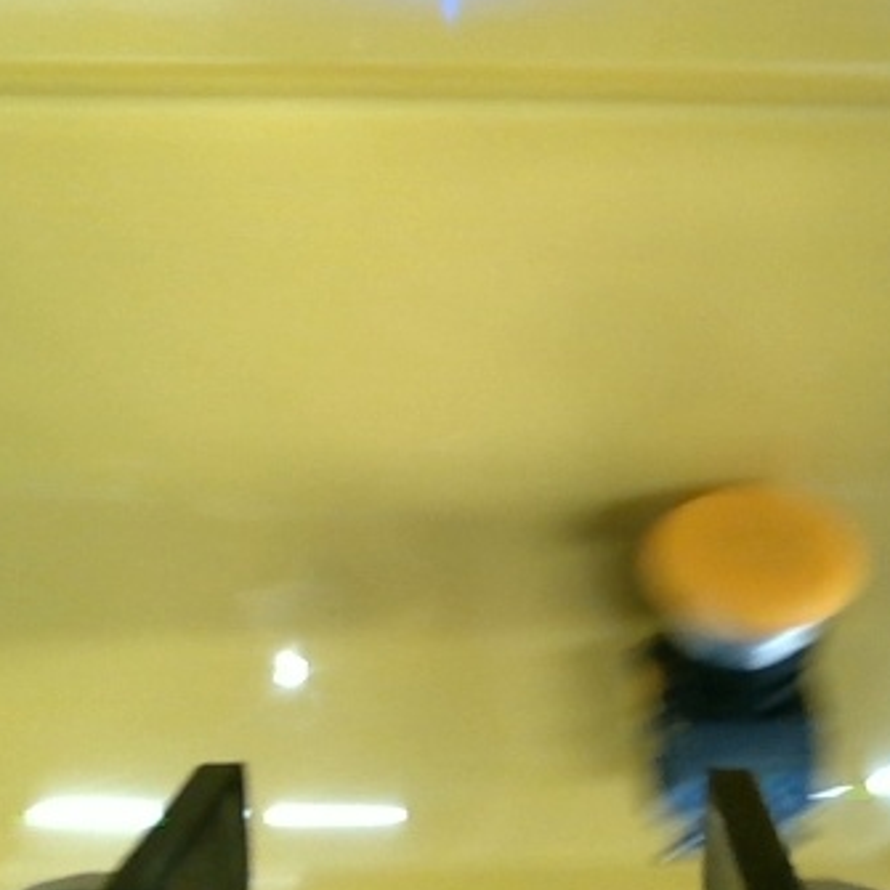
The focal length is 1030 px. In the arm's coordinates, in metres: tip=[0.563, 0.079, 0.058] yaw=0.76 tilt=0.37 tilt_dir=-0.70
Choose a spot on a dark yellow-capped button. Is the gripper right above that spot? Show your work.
Dark yellow-capped button: at (750, 561)
Spot straight below the gripper: (486, 587)
Error right in the image ≈ 0.051 m
Error up in the image ≈ 0.018 m
Image right, in the arm's axes = (cos(yaw), sin(yaw)) = (cos(0.76), sin(0.76)) = (0.725, 0.689)
Image up, in the arm's axes = (-sin(yaw), cos(yaw)) = (-0.689, 0.725)
Move = error right × image right + error up × image up = 0.051 × (0.725, 0.689) + 0.018 × (-0.689, 0.725) = (0.025, 0.048) m
Goal = tip + move = (0.563, 0.079) + (0.025, 0.048) = (0.588, 0.127) m
Distance to move = √(0.025² + 0.048²) = 0.054 m
Lined up (within 0.02 m)? 0.054 ≥ 0.02, so no
